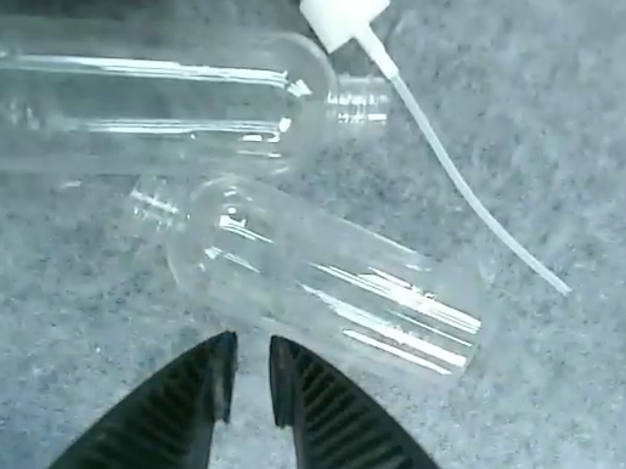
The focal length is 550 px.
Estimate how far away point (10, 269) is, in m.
0.186
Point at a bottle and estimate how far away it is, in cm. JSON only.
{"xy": [276, 264], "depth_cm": 19.4}
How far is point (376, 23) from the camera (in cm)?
17.9
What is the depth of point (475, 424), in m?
0.214
